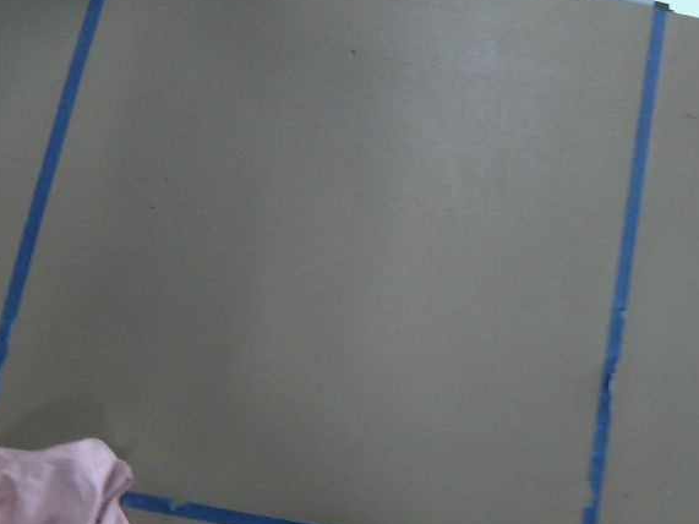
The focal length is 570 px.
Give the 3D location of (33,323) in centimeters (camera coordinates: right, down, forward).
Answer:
(-20.5, 4.0, 36.6)

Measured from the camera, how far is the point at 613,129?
15.93 inches

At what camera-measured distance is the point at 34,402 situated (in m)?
0.36

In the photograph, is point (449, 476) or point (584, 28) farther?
point (584, 28)

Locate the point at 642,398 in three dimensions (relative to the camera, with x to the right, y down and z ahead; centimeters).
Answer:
(19.5, 9.1, 38.0)

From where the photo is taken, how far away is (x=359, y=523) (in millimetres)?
360

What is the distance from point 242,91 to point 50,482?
284mm

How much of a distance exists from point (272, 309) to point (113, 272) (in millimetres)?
108

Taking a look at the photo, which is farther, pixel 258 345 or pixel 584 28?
pixel 584 28

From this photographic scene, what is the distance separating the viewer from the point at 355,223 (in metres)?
0.39

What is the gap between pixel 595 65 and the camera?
16.16 inches

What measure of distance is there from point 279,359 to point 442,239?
0.14 meters

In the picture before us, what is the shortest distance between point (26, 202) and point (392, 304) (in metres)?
0.25

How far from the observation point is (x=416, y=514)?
1.190 feet

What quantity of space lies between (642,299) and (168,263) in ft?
1.06

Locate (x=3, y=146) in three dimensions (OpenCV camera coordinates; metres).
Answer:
(-0.235, -0.078, 0.380)

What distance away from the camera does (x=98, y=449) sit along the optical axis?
357 mm

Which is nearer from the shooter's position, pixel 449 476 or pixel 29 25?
pixel 449 476

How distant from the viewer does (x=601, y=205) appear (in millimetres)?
397

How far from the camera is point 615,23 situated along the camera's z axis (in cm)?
41.5

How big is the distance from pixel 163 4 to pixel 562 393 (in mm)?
386
